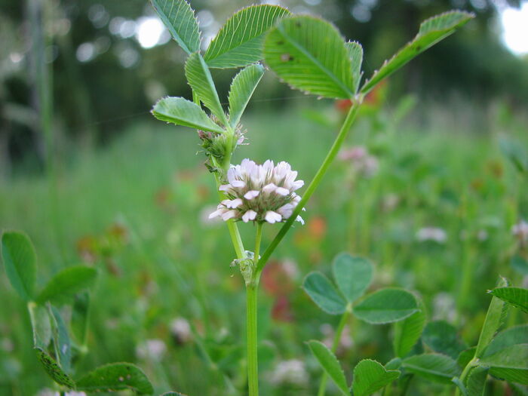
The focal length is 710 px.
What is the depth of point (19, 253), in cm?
14.6
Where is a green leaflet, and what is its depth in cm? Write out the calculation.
Position in the image: (421, 44)
Edge pixels: (360, 89), (466, 12)
Size in pixels = √((466 − 360)² + (89 − 12)²) = 131 px
Physical size ≈ 2.0 cm
Depth = focal length × physical size ÷ size in pixels = 710 × 2.0 ÷ 131 = 10.8 cm
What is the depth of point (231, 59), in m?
0.130
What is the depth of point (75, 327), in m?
0.155
